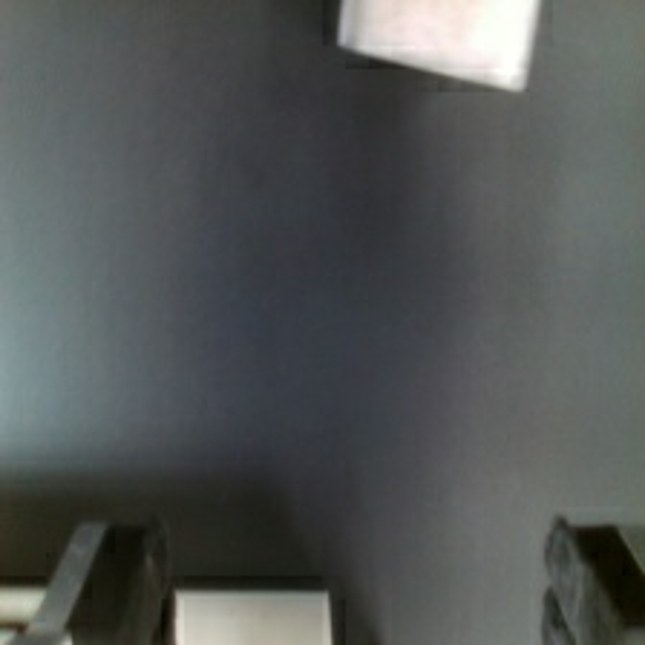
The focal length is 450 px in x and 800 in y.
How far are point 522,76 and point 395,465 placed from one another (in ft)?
0.216

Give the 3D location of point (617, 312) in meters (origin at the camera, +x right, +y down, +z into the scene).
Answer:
(0.081, -0.001, 0.127)

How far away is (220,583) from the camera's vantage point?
0.130 m

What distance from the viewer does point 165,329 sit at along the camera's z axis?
0.116 m

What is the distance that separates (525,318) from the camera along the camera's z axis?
0.411 feet

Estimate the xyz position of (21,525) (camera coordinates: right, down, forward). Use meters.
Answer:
(-0.082, 0.031, 0.122)

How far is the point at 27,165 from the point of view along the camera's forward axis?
0.349 feet

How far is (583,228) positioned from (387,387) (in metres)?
0.057

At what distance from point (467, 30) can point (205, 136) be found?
0.064 metres

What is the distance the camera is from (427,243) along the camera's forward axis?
0.119 metres

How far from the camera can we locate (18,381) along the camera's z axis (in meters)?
0.116

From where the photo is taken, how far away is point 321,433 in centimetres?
12.4

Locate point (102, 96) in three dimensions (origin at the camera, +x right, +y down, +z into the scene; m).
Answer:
(-0.052, -0.029, 0.105)

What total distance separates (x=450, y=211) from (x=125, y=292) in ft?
0.274

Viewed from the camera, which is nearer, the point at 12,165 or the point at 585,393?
the point at 12,165

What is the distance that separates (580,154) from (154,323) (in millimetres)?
112

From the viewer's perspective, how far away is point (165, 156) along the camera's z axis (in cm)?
10.9

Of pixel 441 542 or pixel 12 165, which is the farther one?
pixel 441 542

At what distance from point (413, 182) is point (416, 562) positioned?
63mm

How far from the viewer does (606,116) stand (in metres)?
0.117
